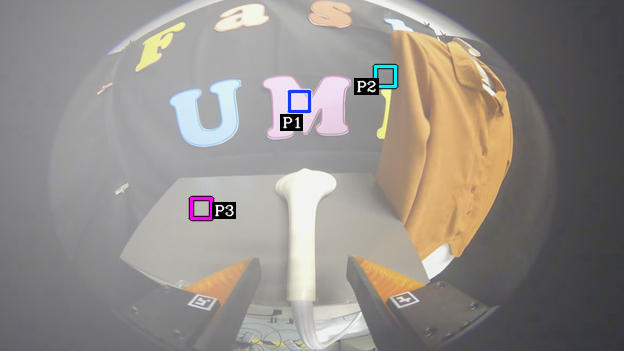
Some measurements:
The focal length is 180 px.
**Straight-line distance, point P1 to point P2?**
44 centimetres

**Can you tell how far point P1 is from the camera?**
66 centimetres

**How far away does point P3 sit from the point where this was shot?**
30 centimetres

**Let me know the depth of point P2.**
65 centimetres

